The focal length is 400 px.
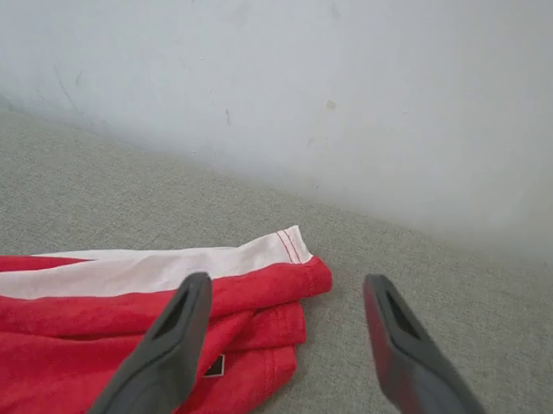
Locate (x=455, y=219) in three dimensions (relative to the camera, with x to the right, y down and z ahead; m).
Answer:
(0.194, 0.013, 0.428)

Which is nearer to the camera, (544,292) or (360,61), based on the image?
(544,292)

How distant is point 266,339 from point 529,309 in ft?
0.694

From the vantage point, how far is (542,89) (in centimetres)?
33.7

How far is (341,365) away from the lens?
0.237 metres

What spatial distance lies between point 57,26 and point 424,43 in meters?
0.436

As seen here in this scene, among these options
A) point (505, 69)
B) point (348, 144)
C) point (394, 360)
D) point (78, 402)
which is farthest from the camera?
point (348, 144)

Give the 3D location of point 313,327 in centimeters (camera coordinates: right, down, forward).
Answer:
(2.5, 8.2, 26.3)

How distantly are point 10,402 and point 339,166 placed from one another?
1.211 feet

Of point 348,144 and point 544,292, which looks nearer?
point 544,292

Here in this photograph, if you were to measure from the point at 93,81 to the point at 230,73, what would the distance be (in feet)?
0.694

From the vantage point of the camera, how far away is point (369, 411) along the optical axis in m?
0.210

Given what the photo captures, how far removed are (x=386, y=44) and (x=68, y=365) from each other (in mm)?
352

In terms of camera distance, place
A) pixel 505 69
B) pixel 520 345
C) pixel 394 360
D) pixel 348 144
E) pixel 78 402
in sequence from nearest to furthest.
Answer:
pixel 394 360 → pixel 78 402 → pixel 520 345 → pixel 505 69 → pixel 348 144

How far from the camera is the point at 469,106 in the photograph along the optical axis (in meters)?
0.370

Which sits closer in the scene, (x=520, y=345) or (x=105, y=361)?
(x=105, y=361)

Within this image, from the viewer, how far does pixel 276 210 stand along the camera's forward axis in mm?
372

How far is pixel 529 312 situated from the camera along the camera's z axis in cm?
29.0

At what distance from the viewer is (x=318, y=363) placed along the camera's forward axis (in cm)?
23.7

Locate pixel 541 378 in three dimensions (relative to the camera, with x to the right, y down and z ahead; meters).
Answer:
(0.172, 0.110, 0.237)

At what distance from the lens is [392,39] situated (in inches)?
14.63

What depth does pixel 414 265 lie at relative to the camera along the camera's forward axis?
0.326 m

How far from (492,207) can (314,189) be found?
7.70 inches
